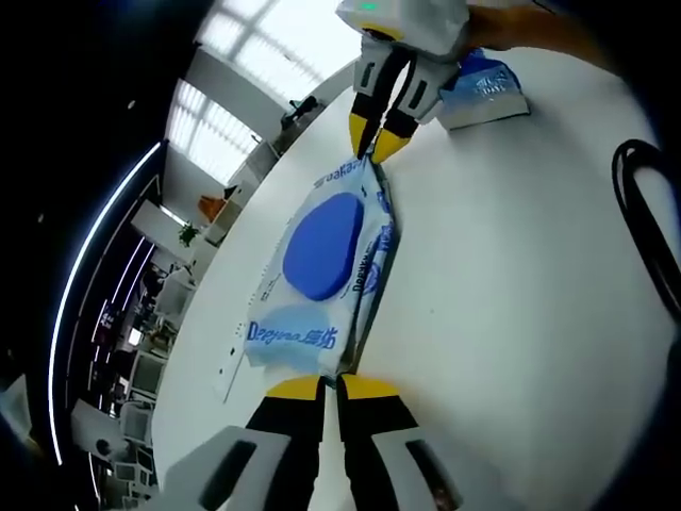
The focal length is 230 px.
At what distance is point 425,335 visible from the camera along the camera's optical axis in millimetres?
107

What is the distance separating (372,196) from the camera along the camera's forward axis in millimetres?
185

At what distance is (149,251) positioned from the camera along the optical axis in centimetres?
366.5

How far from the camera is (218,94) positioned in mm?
2076

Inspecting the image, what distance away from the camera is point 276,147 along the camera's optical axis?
2260 millimetres

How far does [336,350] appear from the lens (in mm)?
127

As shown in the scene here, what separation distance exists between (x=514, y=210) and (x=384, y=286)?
3.88 inches

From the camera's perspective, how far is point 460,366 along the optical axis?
0.280 ft

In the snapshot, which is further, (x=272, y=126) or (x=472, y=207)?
(x=272, y=126)

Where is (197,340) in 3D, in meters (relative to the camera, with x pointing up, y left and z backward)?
(-0.148, 0.296, -0.400)

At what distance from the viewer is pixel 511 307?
0.081m

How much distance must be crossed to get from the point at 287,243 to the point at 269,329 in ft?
0.319

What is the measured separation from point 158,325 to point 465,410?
124.80 inches

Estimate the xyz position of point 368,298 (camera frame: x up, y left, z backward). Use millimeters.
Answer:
(-17, -20, -135)

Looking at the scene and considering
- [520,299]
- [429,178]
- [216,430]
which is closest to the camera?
[520,299]

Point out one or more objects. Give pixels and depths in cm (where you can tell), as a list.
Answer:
- white table (511, 298): 8.2 cm
- black cable (644, 213)

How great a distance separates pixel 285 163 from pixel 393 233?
694 mm

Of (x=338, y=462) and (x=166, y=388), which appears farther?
(x=166, y=388)
